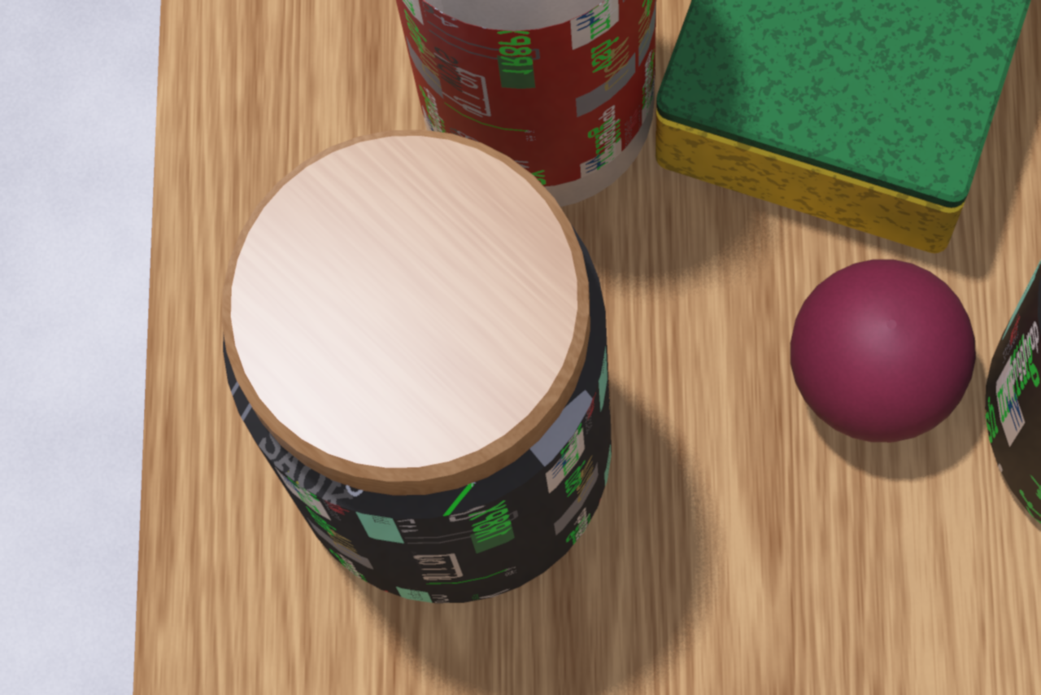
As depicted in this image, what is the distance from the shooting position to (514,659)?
1.702 ft

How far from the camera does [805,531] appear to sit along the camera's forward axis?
52.4cm

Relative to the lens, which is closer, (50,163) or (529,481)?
(529,481)

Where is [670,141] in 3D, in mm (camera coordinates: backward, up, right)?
(-529, 46, 33)

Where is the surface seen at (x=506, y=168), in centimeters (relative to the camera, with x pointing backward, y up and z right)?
(-43.0, 3.2, -0.3)

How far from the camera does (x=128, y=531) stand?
53.4 centimetres

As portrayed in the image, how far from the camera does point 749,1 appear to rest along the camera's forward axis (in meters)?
0.52

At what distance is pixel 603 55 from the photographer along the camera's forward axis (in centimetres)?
47.6

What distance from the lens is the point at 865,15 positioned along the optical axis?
0.52m

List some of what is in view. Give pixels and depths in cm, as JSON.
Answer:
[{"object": "jar", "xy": [423, 362], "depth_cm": 42.1}]

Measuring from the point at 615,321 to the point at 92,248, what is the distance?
0.12 meters

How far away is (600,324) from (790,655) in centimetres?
11.3

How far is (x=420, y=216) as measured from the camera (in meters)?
0.43

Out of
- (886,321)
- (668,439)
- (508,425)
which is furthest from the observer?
(668,439)

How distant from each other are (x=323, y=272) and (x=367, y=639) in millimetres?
123

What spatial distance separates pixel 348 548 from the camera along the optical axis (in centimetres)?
48.2

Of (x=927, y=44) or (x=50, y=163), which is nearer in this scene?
(x=927, y=44)

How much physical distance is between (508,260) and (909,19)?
13.7cm
